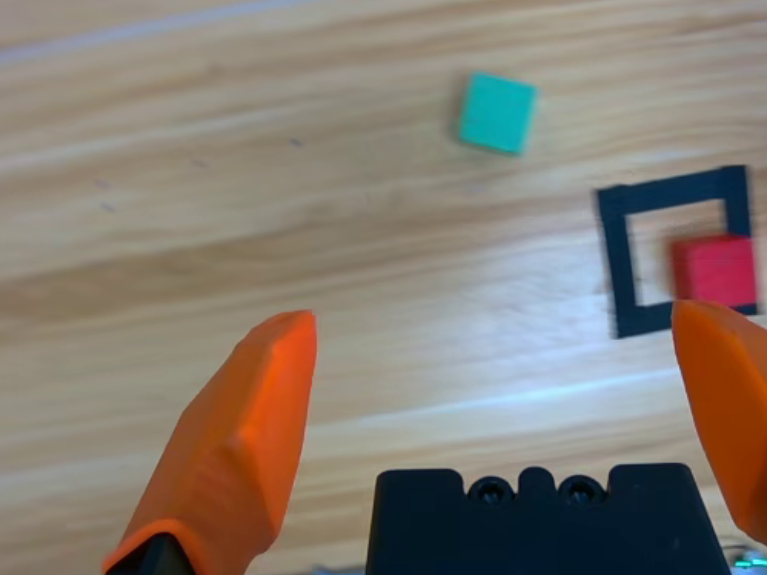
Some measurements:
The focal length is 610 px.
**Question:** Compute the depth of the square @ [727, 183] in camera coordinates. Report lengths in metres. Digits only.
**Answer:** 0.398

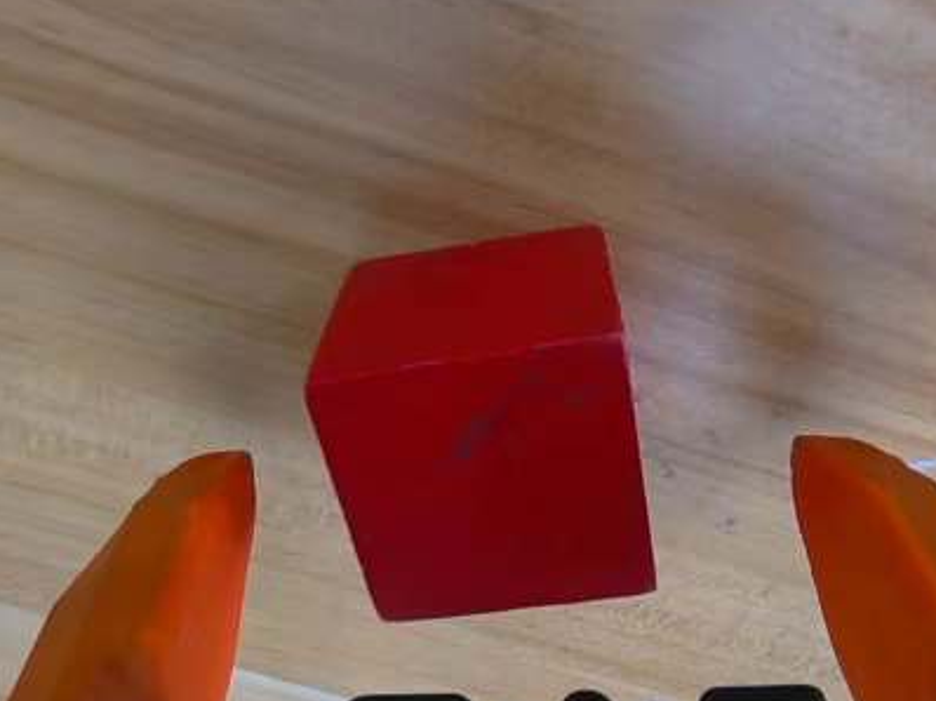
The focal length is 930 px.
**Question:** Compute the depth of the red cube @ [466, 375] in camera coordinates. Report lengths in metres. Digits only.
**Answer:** 0.108

